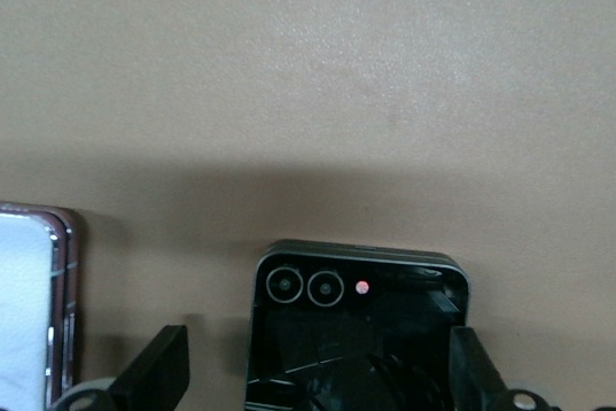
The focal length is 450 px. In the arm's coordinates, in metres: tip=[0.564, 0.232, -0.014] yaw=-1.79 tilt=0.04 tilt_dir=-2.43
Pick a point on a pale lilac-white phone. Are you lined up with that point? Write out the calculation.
Pale lilac-white phone: at (17, 309)
Where the gripper would land: (319, 337)
Gap right in the picture ≈ -0.093 m
Gap up in the picture ≈ 0.022 m
Picture right, in the arm's axes = (cos(yaw), sin(yaw)) = (cos(-1.79), sin(-1.79)) = (-0.217, -0.976)
Picture up, in the arm's axes = (-sin(yaw), cos(yaw)) = (0.976, -0.217)
Move = gap right · picture right + gap up · picture up = -0.093 · (-0.217, -0.976) + 0.022 · (0.976, -0.217) = (0.042, 0.086) m
Goal = tip + move = (0.564, 0.232) + (0.042, 0.086) = (0.606, 0.318) m
Length of the move = √(0.042² + 0.086²) = 0.096 m
Lined up (within 0.02 m)? 0.096 ≥ 0.02, so no
